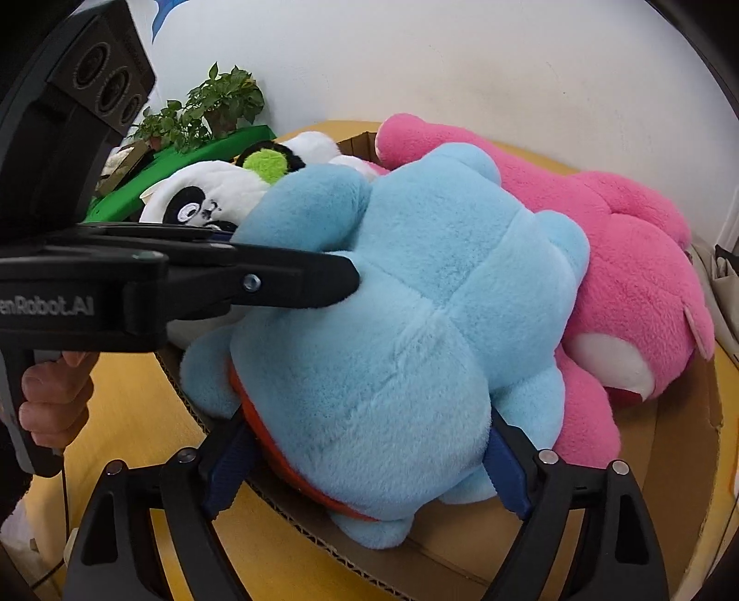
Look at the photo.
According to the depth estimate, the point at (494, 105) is 490 mm from the camera.
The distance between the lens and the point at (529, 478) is 61 mm.
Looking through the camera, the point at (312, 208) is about 90 mm away.
